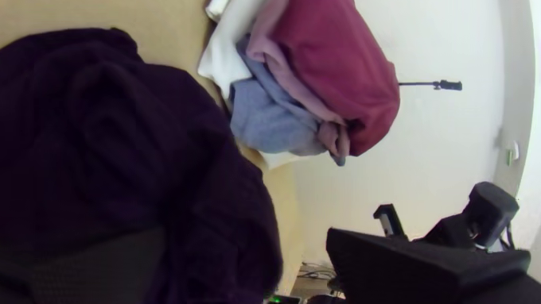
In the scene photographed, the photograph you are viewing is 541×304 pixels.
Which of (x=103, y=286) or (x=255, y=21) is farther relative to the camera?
(x=255, y=21)

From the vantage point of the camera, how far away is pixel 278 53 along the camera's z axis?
251mm

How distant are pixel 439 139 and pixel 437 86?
20.31 inches

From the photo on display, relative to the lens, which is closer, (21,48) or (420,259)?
(420,259)

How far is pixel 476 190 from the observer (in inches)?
9.04

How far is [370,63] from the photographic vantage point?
310mm

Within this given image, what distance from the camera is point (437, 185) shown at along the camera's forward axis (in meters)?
1.489

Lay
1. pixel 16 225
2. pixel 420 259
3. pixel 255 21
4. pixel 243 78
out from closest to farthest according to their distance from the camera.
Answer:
pixel 420 259, pixel 16 225, pixel 255 21, pixel 243 78

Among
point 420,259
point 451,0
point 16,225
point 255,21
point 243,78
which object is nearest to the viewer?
point 420,259

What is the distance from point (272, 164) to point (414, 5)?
4.553 ft

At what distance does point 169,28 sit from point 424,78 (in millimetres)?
1511

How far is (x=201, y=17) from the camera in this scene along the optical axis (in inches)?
11.03

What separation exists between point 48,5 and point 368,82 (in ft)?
1.081

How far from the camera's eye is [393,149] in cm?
149.3

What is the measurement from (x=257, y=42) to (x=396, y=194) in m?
1.630

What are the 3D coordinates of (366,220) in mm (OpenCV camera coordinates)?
(657, 454, 1746)

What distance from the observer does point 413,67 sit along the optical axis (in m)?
1.358

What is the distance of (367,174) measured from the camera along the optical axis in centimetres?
160.2

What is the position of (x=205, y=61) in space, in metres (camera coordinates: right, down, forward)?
(-0.066, -0.096, 0.272)

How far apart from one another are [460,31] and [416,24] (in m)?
0.267

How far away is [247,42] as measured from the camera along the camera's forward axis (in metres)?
0.272

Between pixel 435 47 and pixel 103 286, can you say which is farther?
pixel 435 47

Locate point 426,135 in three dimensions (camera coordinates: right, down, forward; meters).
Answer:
(0.899, -0.105, 1.403)
